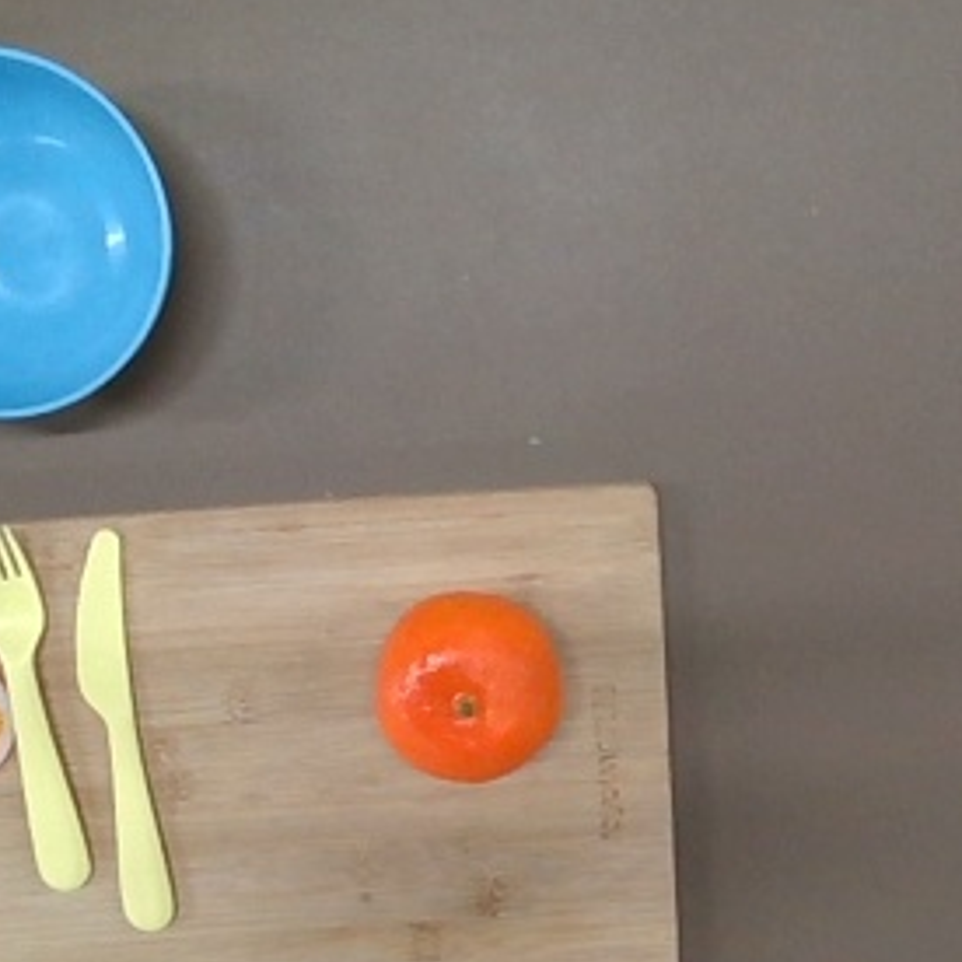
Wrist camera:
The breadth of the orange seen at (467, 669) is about 7.0 centimeters.
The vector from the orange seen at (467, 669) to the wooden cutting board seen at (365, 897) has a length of 13.6 centimeters.
